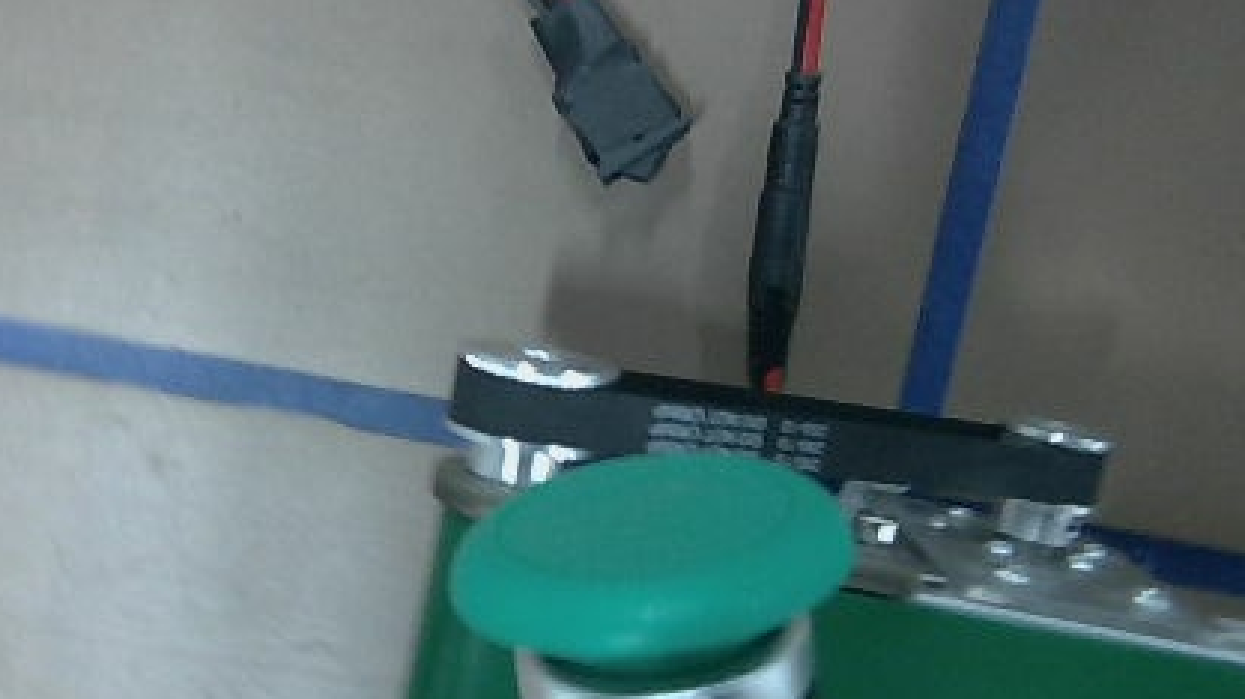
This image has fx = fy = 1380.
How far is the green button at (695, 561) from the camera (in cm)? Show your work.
Real span ≈ 3.9 cm
Endpoints: (455, 561), (849, 561)
Span in the image = 849 - 455 = 394 px
Distance from the camera = focal length * real span / span in the image = 1380 * 3.9 / 394 = 13.7 cm
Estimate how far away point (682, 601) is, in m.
0.125
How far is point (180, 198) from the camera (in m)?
0.288
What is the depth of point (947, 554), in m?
0.248
